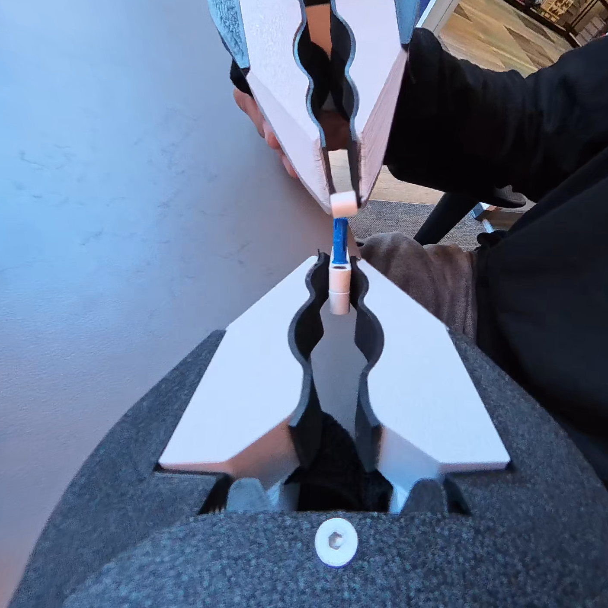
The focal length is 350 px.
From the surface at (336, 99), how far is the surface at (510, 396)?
About 0.178 meters
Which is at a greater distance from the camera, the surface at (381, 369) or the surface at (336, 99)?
The surface at (336, 99)
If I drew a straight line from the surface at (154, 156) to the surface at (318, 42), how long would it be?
About 0.105 meters
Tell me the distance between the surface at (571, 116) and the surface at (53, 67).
About 0.385 meters
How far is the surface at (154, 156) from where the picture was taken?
About 0.199 meters
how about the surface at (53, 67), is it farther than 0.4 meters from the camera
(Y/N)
N
